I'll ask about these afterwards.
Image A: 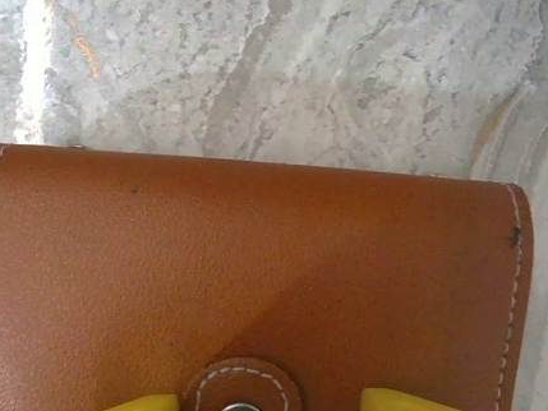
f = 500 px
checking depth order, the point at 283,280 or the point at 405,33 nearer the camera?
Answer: point at 283,280
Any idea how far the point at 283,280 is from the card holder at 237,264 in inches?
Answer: 0.3
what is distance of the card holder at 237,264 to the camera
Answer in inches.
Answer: 3.5
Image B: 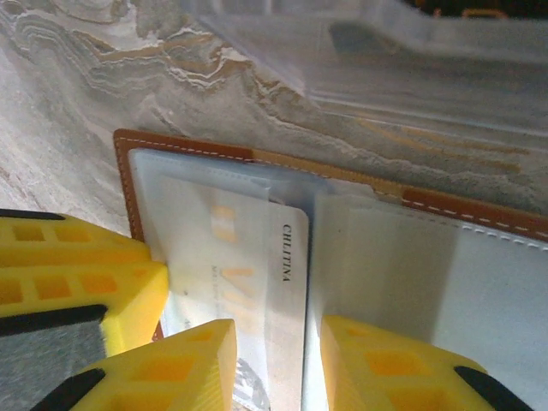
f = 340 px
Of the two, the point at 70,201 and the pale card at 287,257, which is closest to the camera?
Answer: pale card at 287,257
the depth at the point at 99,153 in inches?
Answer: 5.5
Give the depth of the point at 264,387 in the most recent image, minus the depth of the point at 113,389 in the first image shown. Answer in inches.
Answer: 1.1
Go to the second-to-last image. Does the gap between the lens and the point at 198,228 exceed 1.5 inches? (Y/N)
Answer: Y
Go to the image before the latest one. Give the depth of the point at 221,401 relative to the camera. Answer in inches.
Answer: 3.4
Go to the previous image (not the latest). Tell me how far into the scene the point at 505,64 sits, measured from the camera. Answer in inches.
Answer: 4.6
